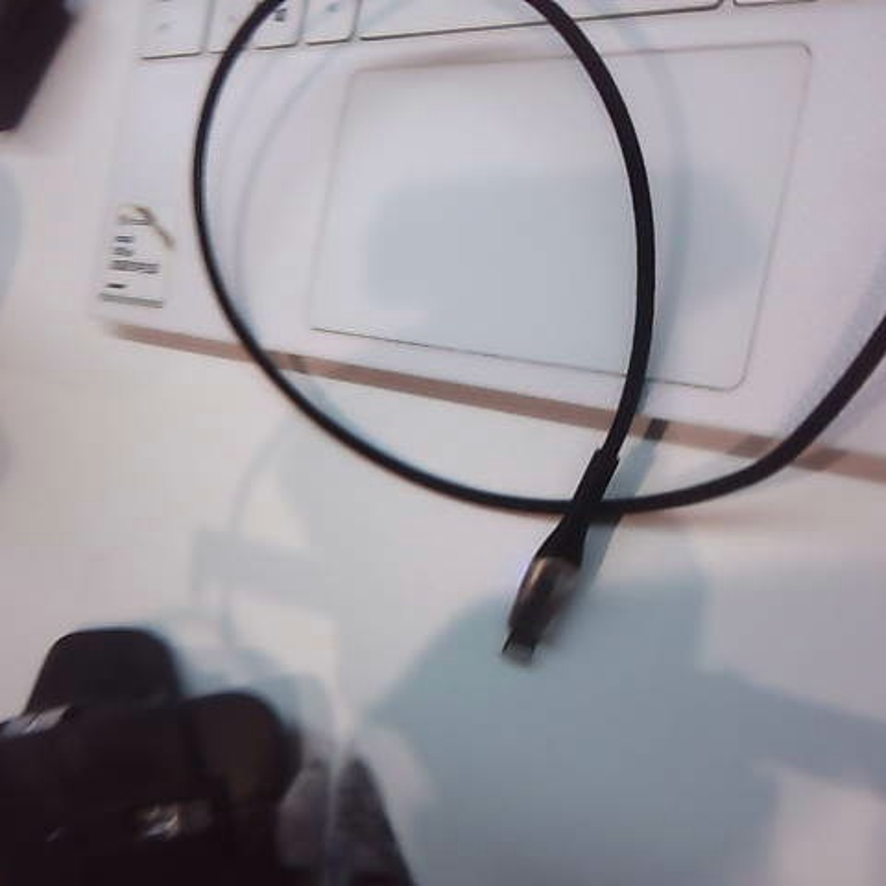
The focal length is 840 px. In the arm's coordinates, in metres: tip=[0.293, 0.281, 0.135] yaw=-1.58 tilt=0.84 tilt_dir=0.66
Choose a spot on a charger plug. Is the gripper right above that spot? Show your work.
Charger plug: at (545, 595)
Spot straight below the gripper: (639, 652)
Offset right in the image ≈ -0.017 m
Offset up in the image ≈ 0.012 m
Image right, in the arm's axes = (cos(yaw), sin(yaw)) = (cos(-1.58), sin(-1.58)) = (-0.009, -1.000)
Image up, in the arm's axes = (-sin(yaw), cos(yaw)) = (1.000, -0.009)
Move = offset right × image right + offset up × image up = -0.017 × (-0.009, -1.000) + 0.012 × (1.000, -0.009) = (0.012, 0.017) m
New position = tip + move = (0.293, 0.281) + (0.012, 0.017) = (0.305, 0.298) m
Distance to move = √(0.012² + 0.017²) = 0.021 m
Lined up (within 0.02 m)? 0.021 ≥ 0.02, so no
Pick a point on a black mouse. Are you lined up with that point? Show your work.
Black mouse: at (124, 778)
Spot straight below the gripper: (639, 652)
Offset right in the image ≈ -0.117 m
Offset up in the image ≈ -0.039 m
Image right, in the arm's axes = (cos(yaw), sin(yaw)) = (cos(-1.58), sin(-1.58)) = (-0.009, -1.000)
Image up, in the arm's axes = (-sin(yaw), cos(yaw)) = (1.000, -0.009)
Move = offset right × image right + offset up × image up = -0.117 × (-0.009, -1.000) + (-0.039) × (1.000, -0.009) = (-0.038, 0.117) m
New position = tip + move = (0.293, 0.281) + (-0.038, 0.117) = (0.255, 0.398) m
Distance to move = √((-0.038)² + 0.117²) = 0.123 m
Lined up (within 0.02 m)? 0.123 ≥ 0.02, so no
